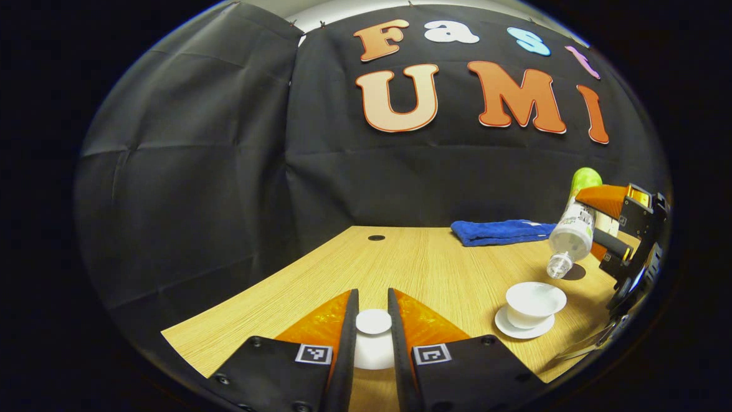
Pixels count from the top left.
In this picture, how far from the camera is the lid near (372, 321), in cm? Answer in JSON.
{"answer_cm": 10.0}
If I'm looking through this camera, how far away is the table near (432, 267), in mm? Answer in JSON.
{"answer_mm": 413}
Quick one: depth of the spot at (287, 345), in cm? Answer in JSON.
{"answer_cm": 6.2}
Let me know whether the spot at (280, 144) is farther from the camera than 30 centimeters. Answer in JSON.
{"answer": true}
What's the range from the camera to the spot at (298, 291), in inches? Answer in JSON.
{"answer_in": 12.5}
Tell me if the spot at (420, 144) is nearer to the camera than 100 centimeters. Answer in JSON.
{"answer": true}
